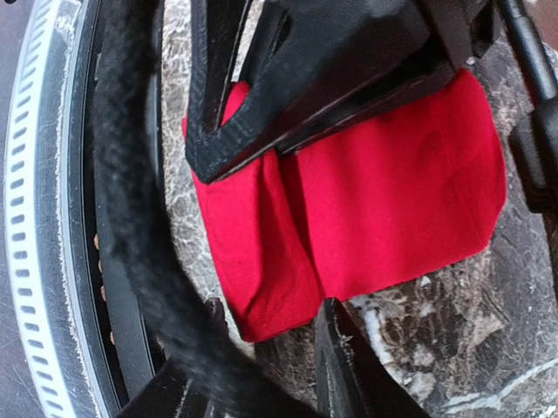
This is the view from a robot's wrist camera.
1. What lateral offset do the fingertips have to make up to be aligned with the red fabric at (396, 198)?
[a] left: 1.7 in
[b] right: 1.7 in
[b]
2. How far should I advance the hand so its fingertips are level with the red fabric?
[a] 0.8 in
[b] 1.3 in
[b]
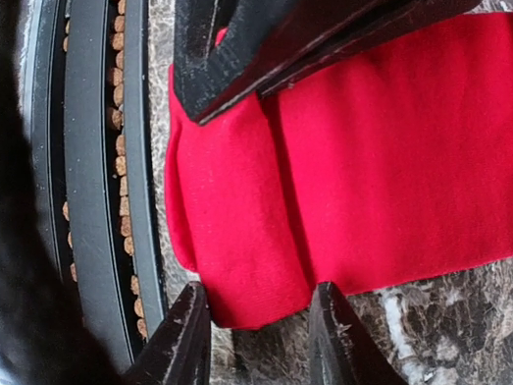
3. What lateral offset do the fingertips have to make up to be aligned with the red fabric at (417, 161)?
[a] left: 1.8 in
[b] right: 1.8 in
[b]
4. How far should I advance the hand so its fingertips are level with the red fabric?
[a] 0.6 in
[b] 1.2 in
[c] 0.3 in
[b]
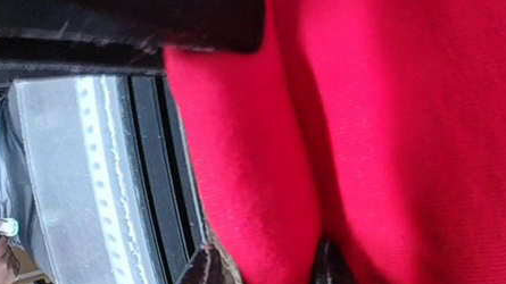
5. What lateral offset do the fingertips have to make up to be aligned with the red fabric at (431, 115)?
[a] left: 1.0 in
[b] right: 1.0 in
[b]
